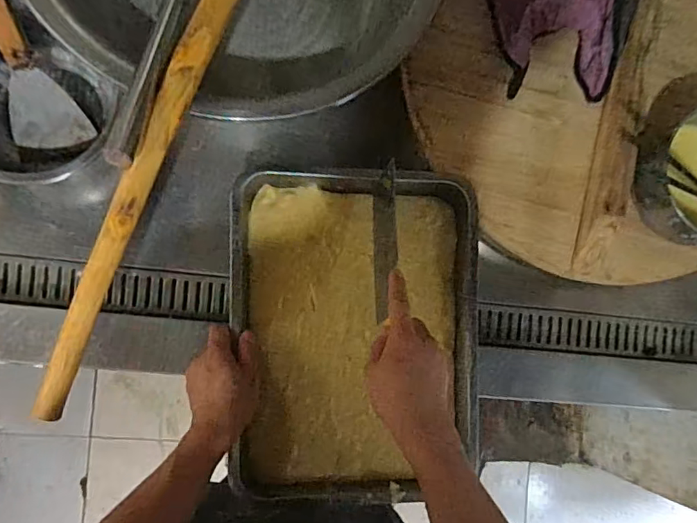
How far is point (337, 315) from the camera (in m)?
0.594
